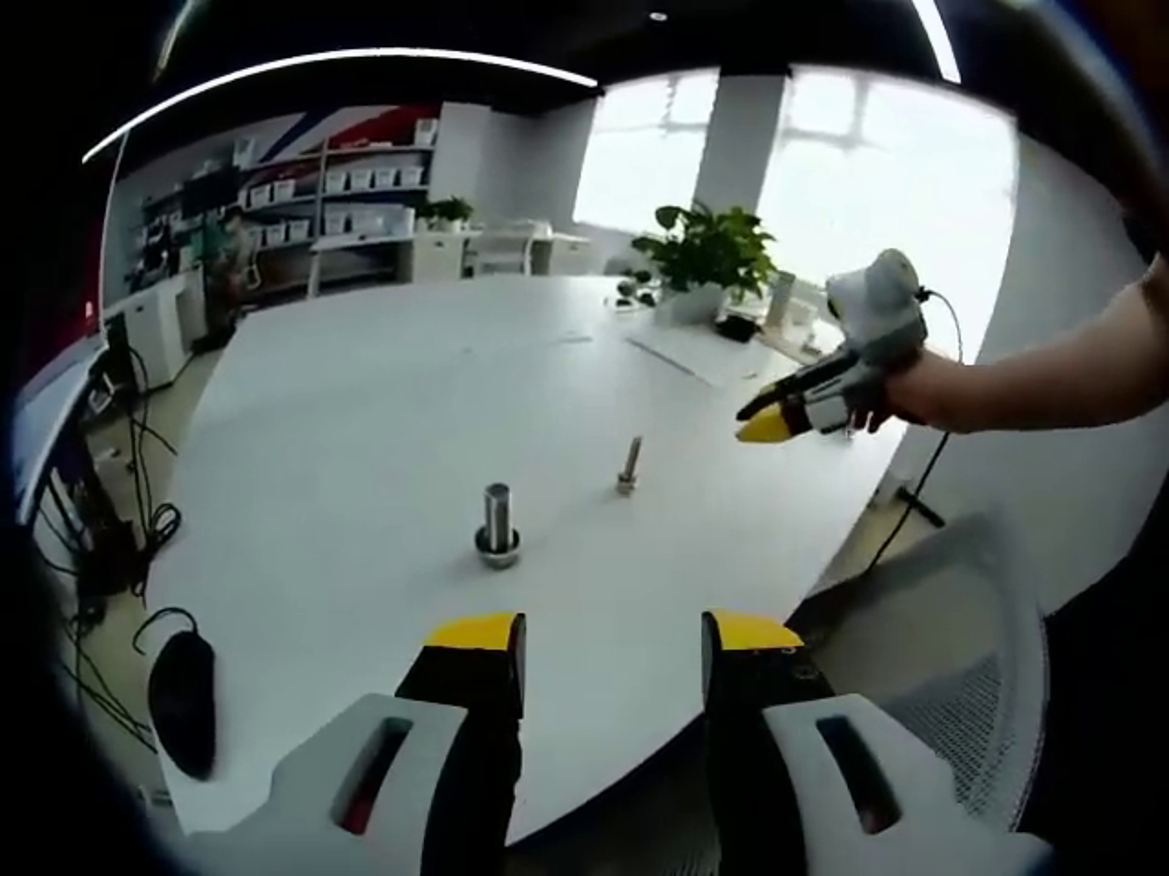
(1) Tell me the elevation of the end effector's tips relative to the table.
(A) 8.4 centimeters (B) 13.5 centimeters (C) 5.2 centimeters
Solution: B
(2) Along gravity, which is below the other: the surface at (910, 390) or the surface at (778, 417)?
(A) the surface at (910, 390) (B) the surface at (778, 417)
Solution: B
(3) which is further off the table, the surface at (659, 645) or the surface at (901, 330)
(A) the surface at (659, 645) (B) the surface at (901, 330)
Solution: B
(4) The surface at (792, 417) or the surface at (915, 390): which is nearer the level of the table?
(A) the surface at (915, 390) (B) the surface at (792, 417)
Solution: B
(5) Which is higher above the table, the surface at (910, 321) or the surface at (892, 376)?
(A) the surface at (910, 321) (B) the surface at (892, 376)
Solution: A
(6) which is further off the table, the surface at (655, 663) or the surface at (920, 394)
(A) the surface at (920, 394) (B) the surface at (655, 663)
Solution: A
